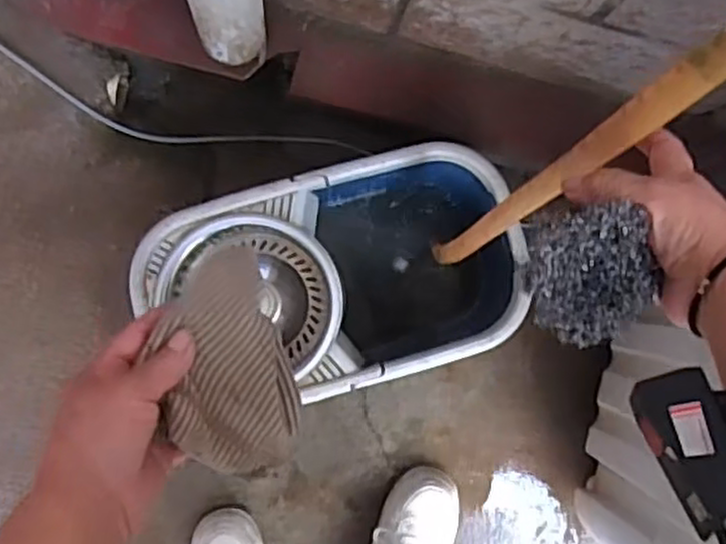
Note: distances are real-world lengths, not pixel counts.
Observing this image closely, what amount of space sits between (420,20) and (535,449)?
642 mm

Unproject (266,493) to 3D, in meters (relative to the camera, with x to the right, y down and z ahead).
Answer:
(-0.140, 0.322, 1.076)

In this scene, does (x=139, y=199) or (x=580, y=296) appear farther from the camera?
(x=139, y=199)

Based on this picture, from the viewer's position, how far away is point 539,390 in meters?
1.104

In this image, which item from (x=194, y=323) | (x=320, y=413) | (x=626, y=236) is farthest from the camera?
(x=320, y=413)

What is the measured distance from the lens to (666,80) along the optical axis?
0.402 metres

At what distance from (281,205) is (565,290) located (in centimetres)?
53.2

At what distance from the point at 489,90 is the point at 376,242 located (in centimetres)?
25.9

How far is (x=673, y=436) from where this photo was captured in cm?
32.2

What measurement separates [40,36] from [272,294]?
448 mm

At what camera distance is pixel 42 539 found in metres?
0.328

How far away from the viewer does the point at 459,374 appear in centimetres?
108.2

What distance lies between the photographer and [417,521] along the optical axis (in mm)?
1008

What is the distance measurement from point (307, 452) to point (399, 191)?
401 mm

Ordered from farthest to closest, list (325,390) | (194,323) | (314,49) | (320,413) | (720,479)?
(320,413) → (314,49) → (325,390) → (194,323) → (720,479)

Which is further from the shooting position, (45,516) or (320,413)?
(320,413)

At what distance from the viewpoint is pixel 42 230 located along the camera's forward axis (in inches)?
38.33

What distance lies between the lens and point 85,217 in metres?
0.997

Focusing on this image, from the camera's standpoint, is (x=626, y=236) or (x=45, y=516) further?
(x=626, y=236)

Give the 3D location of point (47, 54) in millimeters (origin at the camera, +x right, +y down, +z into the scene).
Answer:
(-408, -281, 946)

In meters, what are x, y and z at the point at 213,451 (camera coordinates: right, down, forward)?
(-0.085, 0.102, 0.422)

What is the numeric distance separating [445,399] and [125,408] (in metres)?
0.753

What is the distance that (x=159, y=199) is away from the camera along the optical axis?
1046 millimetres
